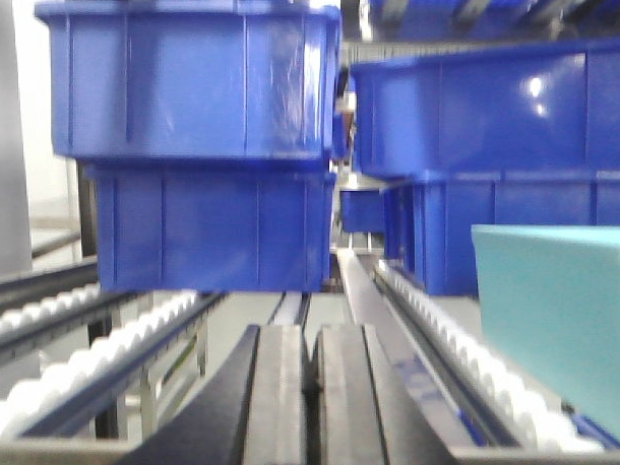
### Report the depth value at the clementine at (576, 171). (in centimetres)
can't see any clementine

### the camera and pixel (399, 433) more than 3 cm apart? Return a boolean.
true

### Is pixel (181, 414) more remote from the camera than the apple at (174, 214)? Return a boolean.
no apple in view

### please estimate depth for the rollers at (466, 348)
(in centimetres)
42.7

